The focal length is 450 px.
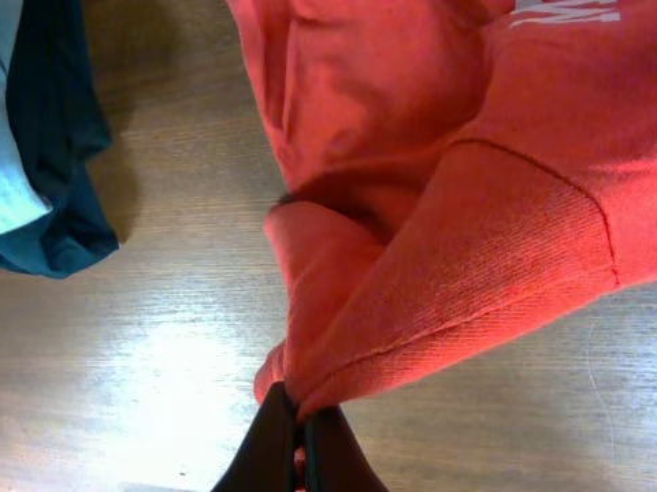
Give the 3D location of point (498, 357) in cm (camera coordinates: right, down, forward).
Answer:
(9.9, 6.5, 26.3)

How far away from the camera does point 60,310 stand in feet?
1.074

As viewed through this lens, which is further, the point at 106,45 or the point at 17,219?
the point at 106,45

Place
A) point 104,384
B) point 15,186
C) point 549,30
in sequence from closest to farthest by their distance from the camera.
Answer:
1. point 549,30
2. point 15,186
3. point 104,384

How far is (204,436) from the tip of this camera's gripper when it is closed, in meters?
0.281

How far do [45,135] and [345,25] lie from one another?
161 millimetres

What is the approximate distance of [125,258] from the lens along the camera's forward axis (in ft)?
0.979

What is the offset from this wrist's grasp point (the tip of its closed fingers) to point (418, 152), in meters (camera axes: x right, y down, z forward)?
(0.050, -0.080, 0.128)

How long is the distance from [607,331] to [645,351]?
0.073 feet

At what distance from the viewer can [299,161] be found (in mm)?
241

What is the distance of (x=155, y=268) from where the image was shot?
296 mm

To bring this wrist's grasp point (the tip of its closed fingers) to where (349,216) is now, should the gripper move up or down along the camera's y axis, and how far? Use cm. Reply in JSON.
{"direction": "up", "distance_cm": 4.9}

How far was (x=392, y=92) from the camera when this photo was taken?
218 millimetres

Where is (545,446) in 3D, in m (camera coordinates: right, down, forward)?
(0.132, 0.122, 0.275)

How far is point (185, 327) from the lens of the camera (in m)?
0.306

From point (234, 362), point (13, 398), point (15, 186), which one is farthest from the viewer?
point (13, 398)

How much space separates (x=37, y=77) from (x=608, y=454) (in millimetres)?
381

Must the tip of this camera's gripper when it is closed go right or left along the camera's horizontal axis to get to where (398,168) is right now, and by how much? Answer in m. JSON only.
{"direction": "right", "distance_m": 0.041}

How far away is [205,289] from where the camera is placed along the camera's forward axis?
0.292 metres

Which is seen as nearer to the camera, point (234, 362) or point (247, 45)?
point (247, 45)

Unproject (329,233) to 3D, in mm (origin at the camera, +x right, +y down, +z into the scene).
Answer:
(0, -6, 212)

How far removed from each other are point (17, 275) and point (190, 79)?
0.697 feet

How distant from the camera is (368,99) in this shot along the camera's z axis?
0.726ft

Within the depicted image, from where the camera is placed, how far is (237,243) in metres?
0.276

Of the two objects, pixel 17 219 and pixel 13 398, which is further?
pixel 13 398

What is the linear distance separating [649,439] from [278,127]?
27.2 centimetres

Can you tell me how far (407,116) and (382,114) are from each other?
0.040 ft
